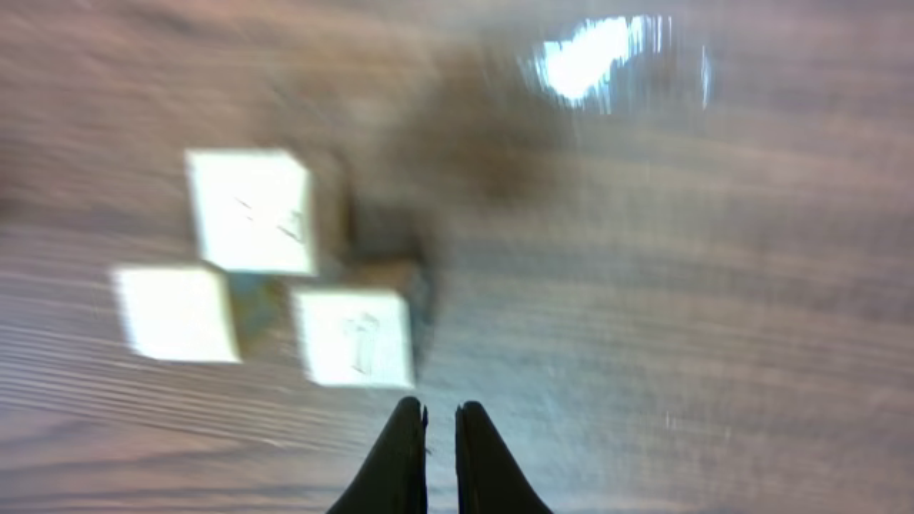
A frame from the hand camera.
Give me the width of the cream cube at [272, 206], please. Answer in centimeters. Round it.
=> around 4 centimeters
